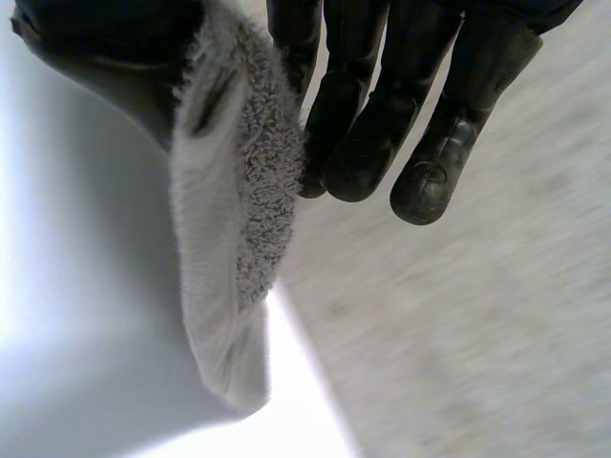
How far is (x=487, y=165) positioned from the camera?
480mm

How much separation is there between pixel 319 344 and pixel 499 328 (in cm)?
24.4

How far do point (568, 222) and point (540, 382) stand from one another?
0.189 m

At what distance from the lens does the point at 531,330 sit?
44.3cm

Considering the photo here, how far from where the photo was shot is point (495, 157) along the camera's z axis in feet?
1.566

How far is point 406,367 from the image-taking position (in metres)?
0.501

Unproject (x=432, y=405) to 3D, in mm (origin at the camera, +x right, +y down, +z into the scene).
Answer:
(169, 231, 482)

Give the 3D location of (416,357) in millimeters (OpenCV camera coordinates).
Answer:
(152, 174, 497)

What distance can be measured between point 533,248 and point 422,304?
0.493ft

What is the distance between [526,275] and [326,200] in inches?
11.08

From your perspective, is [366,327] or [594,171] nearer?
[594,171]

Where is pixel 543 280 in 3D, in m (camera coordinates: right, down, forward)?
(0.287, 0.064, 0.443)

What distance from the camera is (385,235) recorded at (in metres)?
0.530

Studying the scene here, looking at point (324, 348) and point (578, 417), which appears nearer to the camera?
point (578, 417)

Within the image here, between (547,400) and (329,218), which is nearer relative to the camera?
(547,400)

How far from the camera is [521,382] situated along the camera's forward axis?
1.451 feet

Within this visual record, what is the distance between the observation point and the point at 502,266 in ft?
1.517

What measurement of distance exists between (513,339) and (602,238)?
6.01 inches

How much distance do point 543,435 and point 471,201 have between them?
0.933 feet

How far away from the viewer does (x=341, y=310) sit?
547mm

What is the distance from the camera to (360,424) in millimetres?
521
